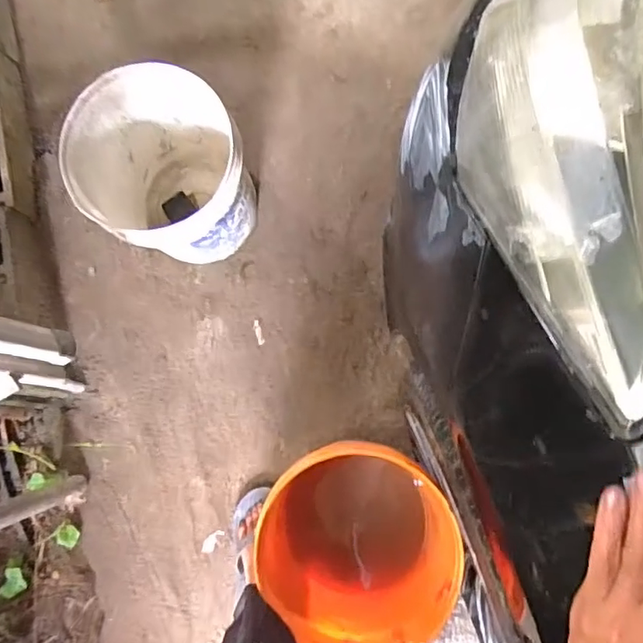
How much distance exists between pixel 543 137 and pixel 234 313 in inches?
35.06

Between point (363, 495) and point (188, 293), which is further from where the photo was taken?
point (363, 495)

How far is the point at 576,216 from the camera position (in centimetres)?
35.8

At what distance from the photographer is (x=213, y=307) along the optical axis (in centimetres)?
120.6

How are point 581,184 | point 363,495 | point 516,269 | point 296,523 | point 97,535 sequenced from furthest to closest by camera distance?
point 363,495 → point 97,535 → point 296,523 → point 516,269 → point 581,184

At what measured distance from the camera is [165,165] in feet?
4.012

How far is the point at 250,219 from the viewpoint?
1.171 metres

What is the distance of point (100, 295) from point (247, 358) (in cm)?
36.2

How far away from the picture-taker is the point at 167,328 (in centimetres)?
121.3

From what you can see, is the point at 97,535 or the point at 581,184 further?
the point at 97,535

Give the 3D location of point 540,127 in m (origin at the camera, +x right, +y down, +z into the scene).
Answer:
(0.156, -0.139, 0.386)

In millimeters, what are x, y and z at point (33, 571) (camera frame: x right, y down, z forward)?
(-610, 528, 1141)

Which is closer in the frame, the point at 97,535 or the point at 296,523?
the point at 296,523

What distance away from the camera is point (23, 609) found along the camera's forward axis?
44.79 inches

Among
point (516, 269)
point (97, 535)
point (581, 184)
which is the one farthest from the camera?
point (97, 535)

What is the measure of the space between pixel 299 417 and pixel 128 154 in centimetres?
64.9

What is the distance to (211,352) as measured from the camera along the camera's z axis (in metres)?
1.196

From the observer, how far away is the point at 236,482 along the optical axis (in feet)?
3.754

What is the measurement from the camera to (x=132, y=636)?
42.88 inches

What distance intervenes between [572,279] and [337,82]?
40.77 inches

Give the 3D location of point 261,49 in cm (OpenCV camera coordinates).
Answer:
(-14.3, -64.9, 128.7)

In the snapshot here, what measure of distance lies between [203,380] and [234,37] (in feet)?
2.699

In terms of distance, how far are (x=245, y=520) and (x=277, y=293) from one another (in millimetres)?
479
